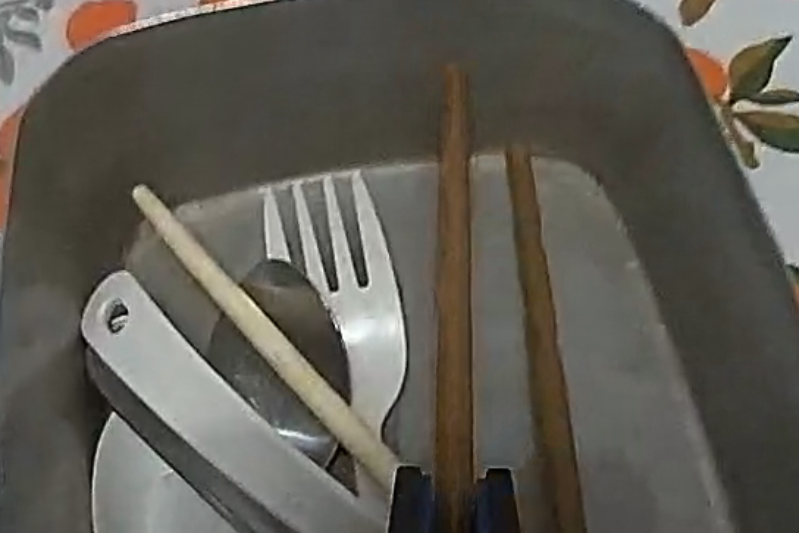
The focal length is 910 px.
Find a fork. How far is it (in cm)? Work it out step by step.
Location: (362, 276)
Edge pixels: (318, 178), (391, 409)
Span in pixels = sqrt((391 - 318)^2 + (409 - 178)^2) = 242 px
Physical span: about 5.1 cm
Depth = focal length * physical span / span in pixels = 910 * 5.1 / 242 = 19.2 cm
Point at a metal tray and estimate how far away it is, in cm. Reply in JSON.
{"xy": [729, 502], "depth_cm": 16.7}
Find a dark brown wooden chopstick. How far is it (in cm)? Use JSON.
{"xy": [451, 410], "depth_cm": 13.6}
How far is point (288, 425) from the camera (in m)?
0.160
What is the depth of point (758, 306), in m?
0.149
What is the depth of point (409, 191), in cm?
20.3
